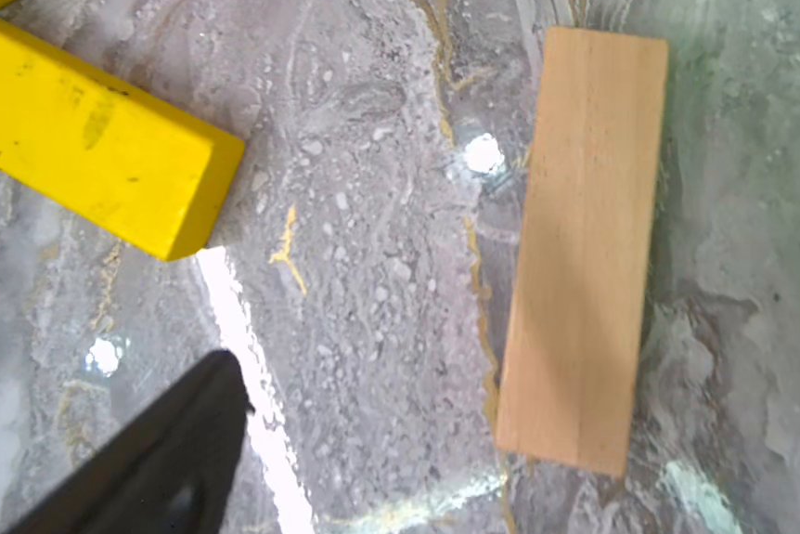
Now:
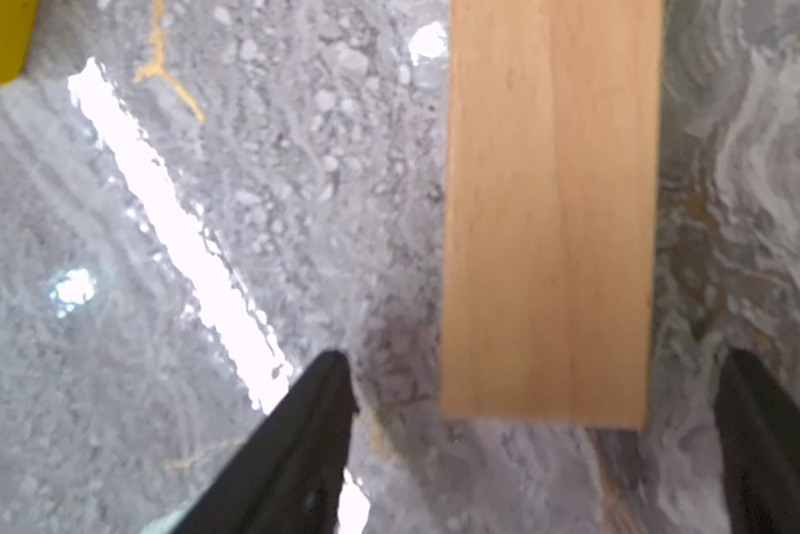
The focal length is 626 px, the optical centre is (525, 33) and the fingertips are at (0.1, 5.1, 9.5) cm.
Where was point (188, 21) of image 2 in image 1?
[307, 229]
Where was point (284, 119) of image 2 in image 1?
[354, 302]
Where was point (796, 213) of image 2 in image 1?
[676, 425]
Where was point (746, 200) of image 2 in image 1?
[643, 409]
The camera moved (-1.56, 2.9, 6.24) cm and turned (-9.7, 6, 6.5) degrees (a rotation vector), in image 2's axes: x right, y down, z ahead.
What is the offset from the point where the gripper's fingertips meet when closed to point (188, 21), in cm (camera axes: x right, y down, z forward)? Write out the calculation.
Match in image 1: (307, 229)
Lens distortion: small, but non-square pixels can throw off triangulation
Estimated depth ~ 10.2 cm
Right of the camera = (x - centre x) * depth / focal length = (188 - 525) * 10.2 / 626 = -5.5 cm
Down from the camera = (y - centre y) * depth / focal length = (21 - 33) * 10.2 / 626 = -0.2 cm
Offset = (right, down, depth) - fingertips = (-5.5, -0.2, 10.2) - (0.1, 5.1, 9.5) = (-5.6, -5.3, 0.7) cm
Would the fingertips close on that exact spot? no
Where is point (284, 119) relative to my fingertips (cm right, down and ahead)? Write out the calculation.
Match in image 1: (354, 302)
Lens distortion: small, but non-square pixels can throw off triangulation
Estimated depth ~ 10.2 cm
Right of the camera = (x - centre x) * depth / focal length = (284 - 525) * 10.2 / 626 = -3.9 cm
Down from the camera = (y - centre y) * depth / focal length = (119 - 33) * 10.2 / 626 = 1.4 cm
Offset = (right, down, depth) - fingertips = (-3.9, 1.4, 10.2) - (0.1, 5.1, 9.5) = (-4.0, -3.7, 0.7) cm
Would the fingertips close on that exact spot? no
